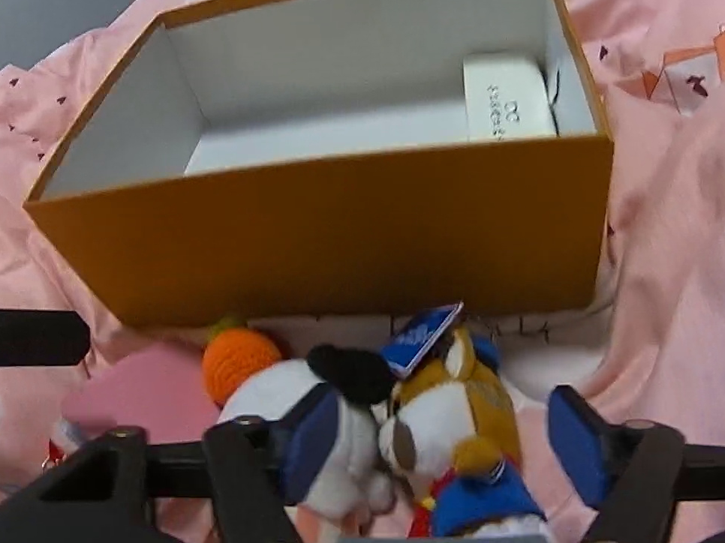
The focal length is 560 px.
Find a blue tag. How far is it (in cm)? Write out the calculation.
Position in the image: (426, 347)
Endpoints: (390, 368), (450, 305)
Size in the image = √((450 - 390)² + (368 - 305)²) = 87 px
Actual size ≈ 3.7 cm
Distance = focal length × actual size / size in the image = 560 × 3.7 / 87 = 23.8 cm
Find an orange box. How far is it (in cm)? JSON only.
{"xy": [333, 223], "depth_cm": 24.7}
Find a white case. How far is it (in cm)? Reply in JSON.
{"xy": [506, 109], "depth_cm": 35.8}
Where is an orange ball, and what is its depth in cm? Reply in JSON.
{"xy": [239, 361], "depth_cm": 25.8}
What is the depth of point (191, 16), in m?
0.371
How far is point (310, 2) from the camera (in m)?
0.371
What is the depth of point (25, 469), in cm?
20.7
